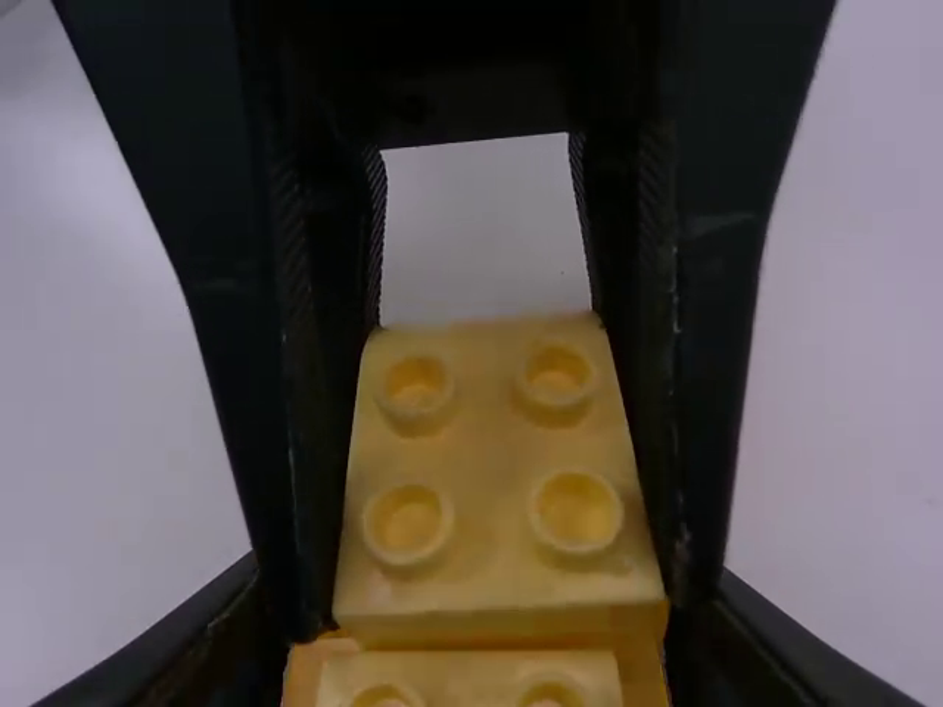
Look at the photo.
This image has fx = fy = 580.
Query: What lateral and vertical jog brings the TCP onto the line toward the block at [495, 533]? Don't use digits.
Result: right: zero centimetres, up: three centimetres
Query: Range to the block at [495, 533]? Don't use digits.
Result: six centimetres
